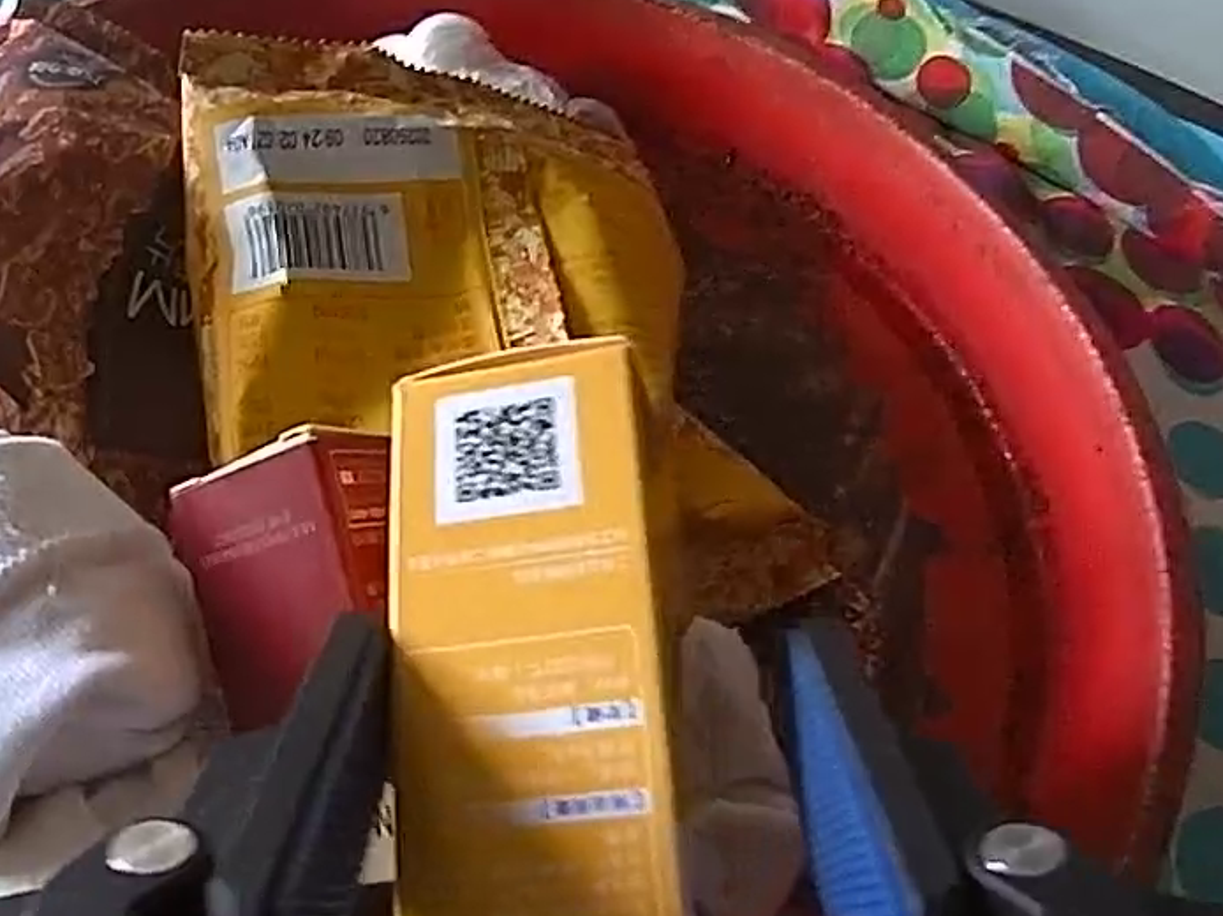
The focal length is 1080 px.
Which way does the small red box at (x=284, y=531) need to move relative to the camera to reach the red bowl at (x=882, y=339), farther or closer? farther
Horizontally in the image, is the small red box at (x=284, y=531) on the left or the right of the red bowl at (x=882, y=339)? left
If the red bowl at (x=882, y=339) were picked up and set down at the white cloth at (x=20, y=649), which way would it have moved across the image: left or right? left
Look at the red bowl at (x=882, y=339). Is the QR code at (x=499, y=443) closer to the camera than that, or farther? closer
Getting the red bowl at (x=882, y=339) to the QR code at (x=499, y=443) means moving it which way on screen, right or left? left
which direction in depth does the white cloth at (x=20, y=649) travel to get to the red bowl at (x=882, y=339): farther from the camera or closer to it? farther
